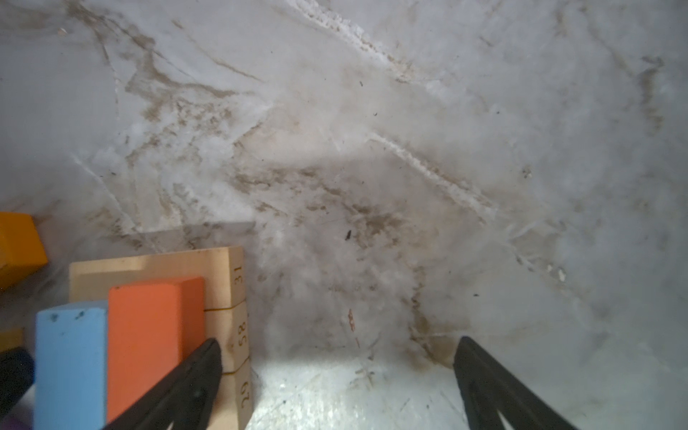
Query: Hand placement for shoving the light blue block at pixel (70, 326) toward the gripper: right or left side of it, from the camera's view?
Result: left
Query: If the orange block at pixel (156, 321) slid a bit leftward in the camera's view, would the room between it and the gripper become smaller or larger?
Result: larger
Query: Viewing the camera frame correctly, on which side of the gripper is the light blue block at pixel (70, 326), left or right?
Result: left
